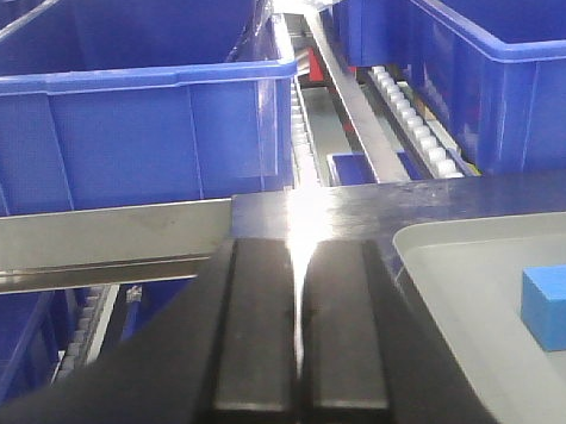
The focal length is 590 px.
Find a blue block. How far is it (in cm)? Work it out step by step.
Position in the image: (563, 311)
Endpoints: (564, 265), (564, 349)
Size in pixels = 349 - 265 = 84 px
Physical size ~ 4.2 cm
Distance from the camera = focal length * physical size / size in pixels = 590 * 4.2 / 84 = 29.5 cm
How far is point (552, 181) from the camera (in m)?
0.607
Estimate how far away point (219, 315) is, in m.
0.090
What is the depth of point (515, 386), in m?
0.328
